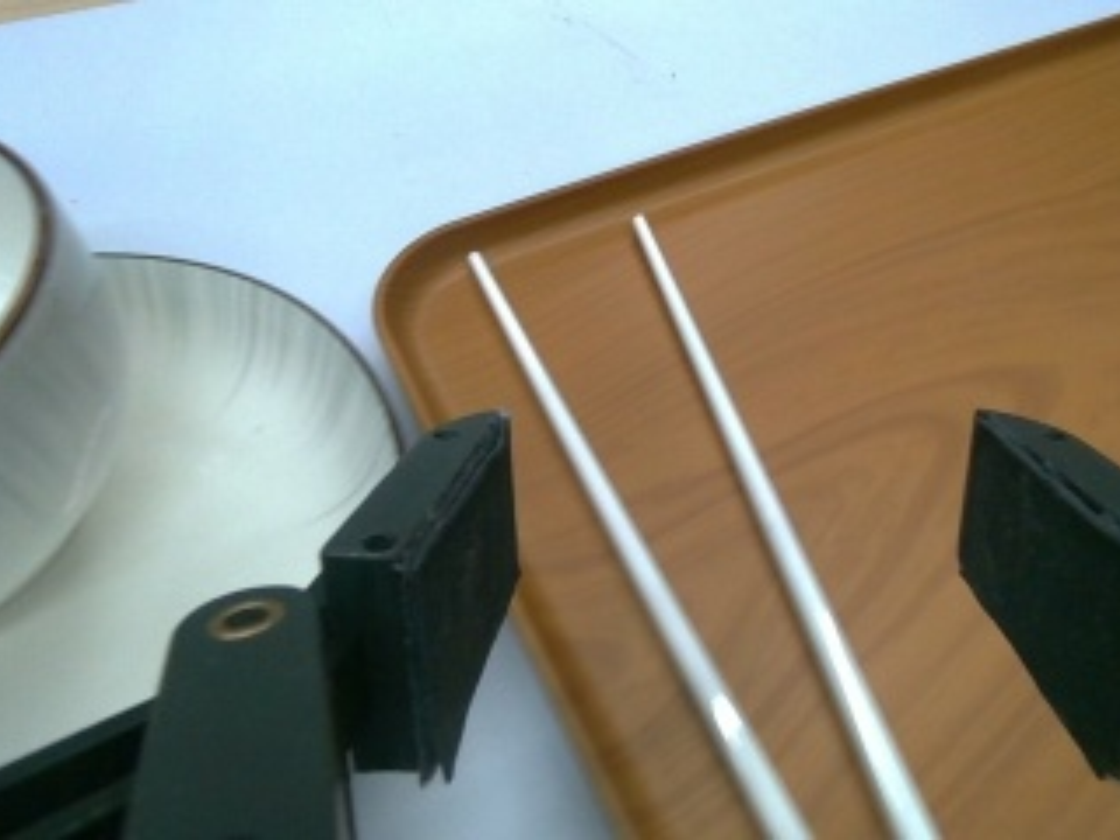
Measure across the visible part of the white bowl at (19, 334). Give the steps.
True size ≈ 7.7 cm
Edges: (20, 586), (21, 162)
Size in the image = √((21 − 20)² + (586 − 162)²) = 424 px
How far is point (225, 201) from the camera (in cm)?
24.6
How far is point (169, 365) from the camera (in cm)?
18.7
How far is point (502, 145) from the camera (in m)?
0.269
